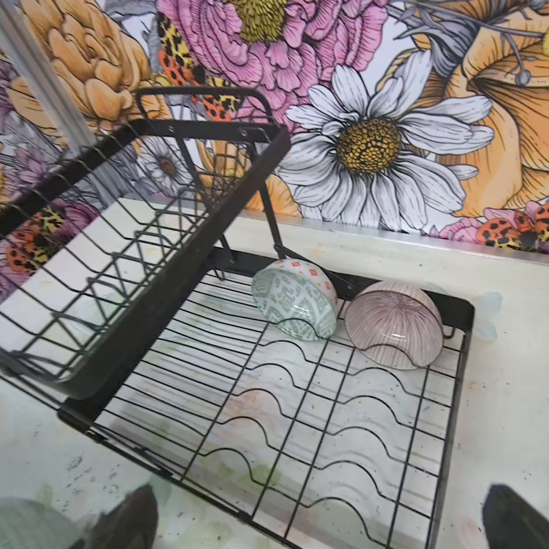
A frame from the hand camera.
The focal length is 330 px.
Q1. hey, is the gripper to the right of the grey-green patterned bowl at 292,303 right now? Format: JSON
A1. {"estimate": true}

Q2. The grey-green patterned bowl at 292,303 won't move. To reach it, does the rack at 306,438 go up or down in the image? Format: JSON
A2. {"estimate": "up"}

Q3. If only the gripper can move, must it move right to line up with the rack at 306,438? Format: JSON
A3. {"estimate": false}

